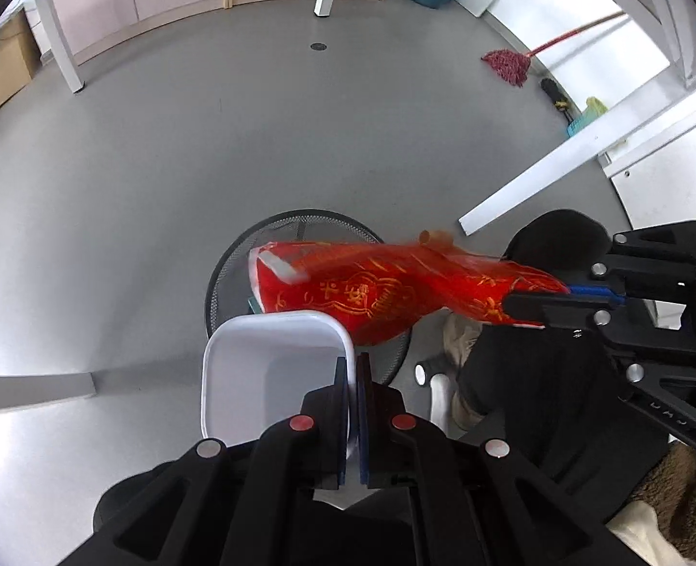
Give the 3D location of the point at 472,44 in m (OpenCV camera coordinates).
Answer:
(0.643, -1.256, 1.080)

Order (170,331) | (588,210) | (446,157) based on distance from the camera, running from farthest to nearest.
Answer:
(588,210)
(446,157)
(170,331)

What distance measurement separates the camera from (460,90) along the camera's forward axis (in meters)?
0.922

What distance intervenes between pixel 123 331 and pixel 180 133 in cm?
52.3

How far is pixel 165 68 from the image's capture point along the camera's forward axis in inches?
26.08

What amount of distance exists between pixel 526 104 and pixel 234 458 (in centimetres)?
159.3

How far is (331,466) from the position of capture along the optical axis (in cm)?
6.4

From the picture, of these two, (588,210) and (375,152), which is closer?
(375,152)

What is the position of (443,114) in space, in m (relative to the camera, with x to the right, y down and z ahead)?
(0.319, -0.573, 0.858)

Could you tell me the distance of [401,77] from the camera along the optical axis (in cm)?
86.0

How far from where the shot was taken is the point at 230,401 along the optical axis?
0.124m

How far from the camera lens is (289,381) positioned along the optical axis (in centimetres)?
13.0

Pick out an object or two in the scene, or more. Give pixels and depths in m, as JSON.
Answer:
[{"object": "tub", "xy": [276, 368], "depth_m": 0.131}]

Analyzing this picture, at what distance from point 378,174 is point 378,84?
1.265 feet

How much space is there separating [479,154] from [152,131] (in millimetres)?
1007

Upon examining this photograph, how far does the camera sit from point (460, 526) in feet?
0.132

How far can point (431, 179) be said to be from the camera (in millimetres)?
775

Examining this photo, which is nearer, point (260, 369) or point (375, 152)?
point (260, 369)
